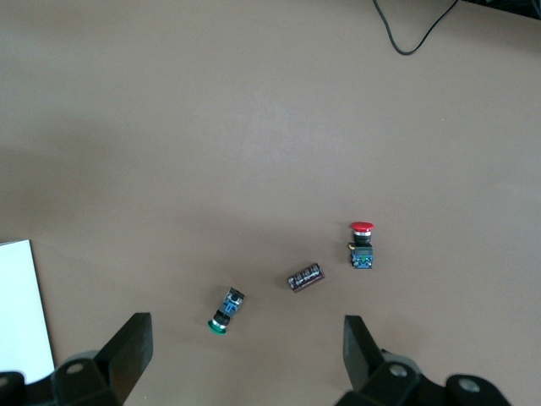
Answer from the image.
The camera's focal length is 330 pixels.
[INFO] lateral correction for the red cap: right
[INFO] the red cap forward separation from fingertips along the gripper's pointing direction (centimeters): 40.6
